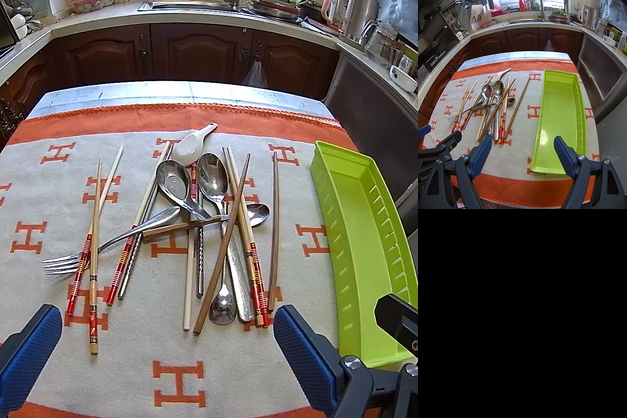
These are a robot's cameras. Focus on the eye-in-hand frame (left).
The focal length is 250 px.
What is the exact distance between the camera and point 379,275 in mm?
273

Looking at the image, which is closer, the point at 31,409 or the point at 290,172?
the point at 31,409

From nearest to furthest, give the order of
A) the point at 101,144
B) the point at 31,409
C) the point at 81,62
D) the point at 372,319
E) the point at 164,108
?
the point at 31,409 < the point at 372,319 < the point at 101,144 < the point at 164,108 < the point at 81,62

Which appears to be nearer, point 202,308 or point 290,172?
point 202,308

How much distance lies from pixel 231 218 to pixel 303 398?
20.7cm

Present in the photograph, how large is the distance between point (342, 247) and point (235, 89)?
403mm

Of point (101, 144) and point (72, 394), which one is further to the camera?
point (101, 144)

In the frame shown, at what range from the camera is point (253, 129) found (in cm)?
40.9

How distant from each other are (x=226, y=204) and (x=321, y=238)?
128mm

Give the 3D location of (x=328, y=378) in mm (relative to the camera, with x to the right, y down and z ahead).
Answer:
(43, 53, 62)

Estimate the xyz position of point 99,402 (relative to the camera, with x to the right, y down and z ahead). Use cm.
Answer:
(-8.9, 16.8, 15.7)

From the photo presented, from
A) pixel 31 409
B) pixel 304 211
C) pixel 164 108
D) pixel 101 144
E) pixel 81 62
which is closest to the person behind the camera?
pixel 31 409

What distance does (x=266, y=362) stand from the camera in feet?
0.660

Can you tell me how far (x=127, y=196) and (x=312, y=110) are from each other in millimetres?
449

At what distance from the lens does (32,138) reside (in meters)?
0.350

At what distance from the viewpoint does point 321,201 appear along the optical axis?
322 millimetres

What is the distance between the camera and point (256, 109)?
45.7 cm

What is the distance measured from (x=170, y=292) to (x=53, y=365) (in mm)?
138

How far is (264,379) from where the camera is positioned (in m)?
0.191

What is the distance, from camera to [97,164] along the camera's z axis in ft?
1.053

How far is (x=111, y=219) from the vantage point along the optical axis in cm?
27.2

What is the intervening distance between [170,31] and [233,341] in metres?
0.912

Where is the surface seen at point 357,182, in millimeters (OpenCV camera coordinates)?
(251, -50, 372)
